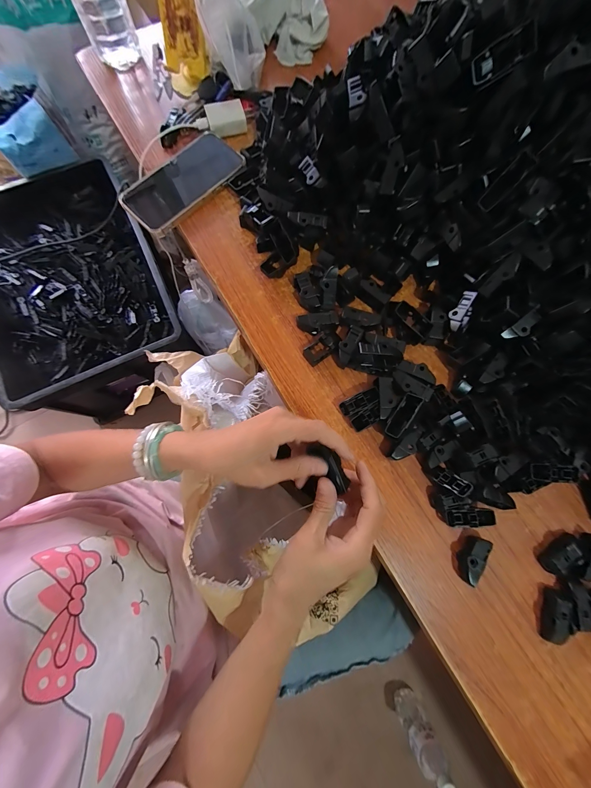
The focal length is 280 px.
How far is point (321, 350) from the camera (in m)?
0.316
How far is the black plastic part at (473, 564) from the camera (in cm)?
28.1
